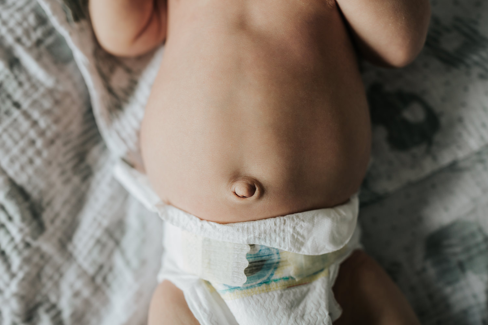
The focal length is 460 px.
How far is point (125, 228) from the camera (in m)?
0.396
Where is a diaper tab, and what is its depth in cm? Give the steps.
Pixel: (214, 259)
Edge pixels: (181, 247), (245, 269)
Apparent size = sqrt((245 - 181)^2 + (269 - 247)^2) = 68 px
True size ≈ 4.6 cm
Depth = focal length * true size / apparent size = 460 * 4.6 / 68 = 31.1 cm
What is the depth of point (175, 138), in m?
0.308
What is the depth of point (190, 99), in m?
0.304
